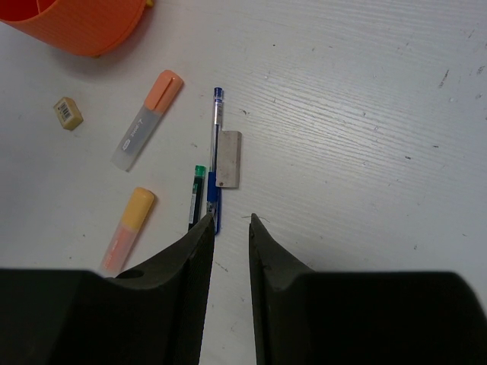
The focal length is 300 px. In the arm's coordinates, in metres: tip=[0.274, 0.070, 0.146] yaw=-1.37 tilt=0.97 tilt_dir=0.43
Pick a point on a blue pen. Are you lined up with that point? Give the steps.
Blue pen: pixel (214, 195)
Where the gripper would land if it went straight down: (283, 212)
Offset right in the image ≈ -0.067 m
Offset up in the image ≈ 0.015 m
Image right, in the arm's axes = (cos(yaw), sin(yaw)) = (cos(-1.37), sin(-1.37)) = (0.199, -0.980)
Image up, in the arm's axes = (-sin(yaw), cos(yaw)) = (0.980, 0.199)
Move = offset right × image right + offset up × image up = -0.067 × (0.199, -0.980) + 0.015 × (0.980, 0.199) = (0.001, 0.069) m
Goal = tip + move = (0.274, 0.070) + (0.001, 0.069) = (0.275, 0.139) m
Distance to move = √(0.001² + 0.069²) = 0.069 m
Lined up (within 0.02 m)? 0.069 ≥ 0.02, so no
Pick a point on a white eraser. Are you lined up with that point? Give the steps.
White eraser: pixel (229, 138)
Where the gripper would land if it went straight down: (283, 212)
Offset right in the image ≈ -0.050 m
Offset up in the image ≈ 0.069 m
Image right, in the arm's axes = (cos(yaw), sin(yaw)) = (cos(-1.37), sin(-1.37)) = (0.199, -0.980)
Image up, in the arm's axes = (-sin(yaw), cos(yaw)) = (0.980, 0.199)
Move = offset right × image right + offset up × image up = -0.050 × (0.199, -0.980) + 0.069 × (0.980, 0.199) = (0.058, 0.063) m
Goal = tip + move = (0.274, 0.070) + (0.058, 0.063) = (0.332, 0.133) m
Distance to move = √(0.058² + 0.063²) = 0.086 m
Lined up (within 0.02 m)? 0.086 ≥ 0.02, so no
